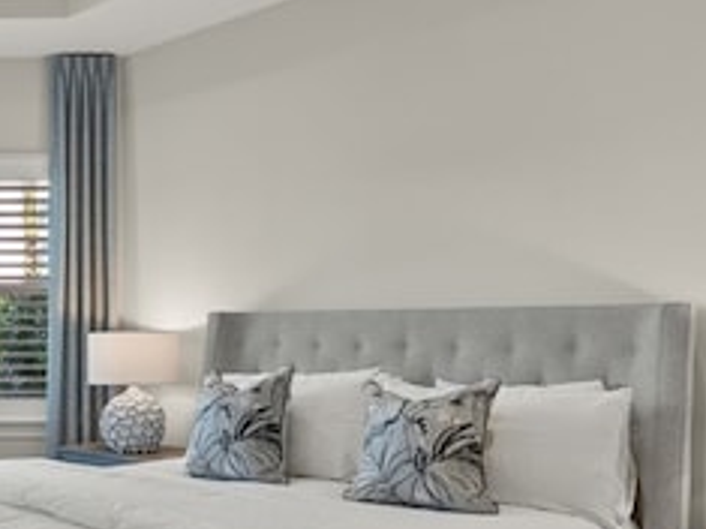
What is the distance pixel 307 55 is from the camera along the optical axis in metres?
4.21

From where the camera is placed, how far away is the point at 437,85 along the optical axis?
12.5 ft

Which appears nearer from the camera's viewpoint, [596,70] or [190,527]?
[190,527]

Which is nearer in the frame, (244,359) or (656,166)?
(656,166)

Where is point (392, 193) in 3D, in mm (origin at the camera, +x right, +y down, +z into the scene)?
(137, -290, 3897)

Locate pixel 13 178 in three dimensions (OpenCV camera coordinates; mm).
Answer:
(-1996, -497, 4893)

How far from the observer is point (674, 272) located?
10.6ft

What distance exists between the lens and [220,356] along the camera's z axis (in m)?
4.22

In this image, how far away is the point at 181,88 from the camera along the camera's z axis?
4.71m

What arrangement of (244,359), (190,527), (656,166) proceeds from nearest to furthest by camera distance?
(190,527), (656,166), (244,359)

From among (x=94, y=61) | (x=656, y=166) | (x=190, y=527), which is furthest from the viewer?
(x=94, y=61)

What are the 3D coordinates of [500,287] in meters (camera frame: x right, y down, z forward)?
(0.55, 0.10, 3.59)

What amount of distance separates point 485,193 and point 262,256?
3.90ft

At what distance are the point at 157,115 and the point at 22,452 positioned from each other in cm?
205

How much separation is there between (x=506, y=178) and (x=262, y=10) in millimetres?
1589

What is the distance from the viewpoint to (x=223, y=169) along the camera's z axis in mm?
4505

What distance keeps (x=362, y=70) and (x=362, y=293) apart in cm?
99

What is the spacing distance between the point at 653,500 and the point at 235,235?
2341mm

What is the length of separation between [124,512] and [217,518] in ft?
0.83

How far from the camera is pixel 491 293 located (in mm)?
3604

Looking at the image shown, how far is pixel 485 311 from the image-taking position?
349 centimetres

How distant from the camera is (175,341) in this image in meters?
4.40

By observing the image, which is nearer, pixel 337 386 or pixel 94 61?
pixel 337 386
